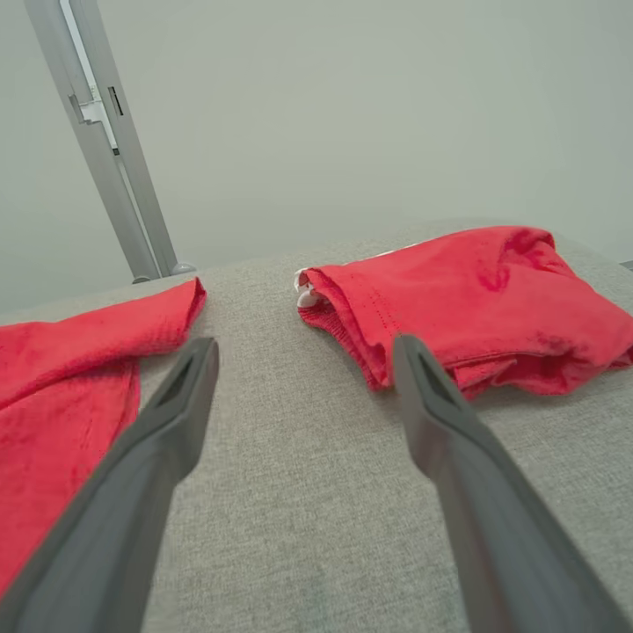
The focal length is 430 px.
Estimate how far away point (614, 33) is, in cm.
60.6
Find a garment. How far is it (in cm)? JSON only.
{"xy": [478, 291], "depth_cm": 24.1}
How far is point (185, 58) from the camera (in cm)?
55.0
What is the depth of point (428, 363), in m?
0.094
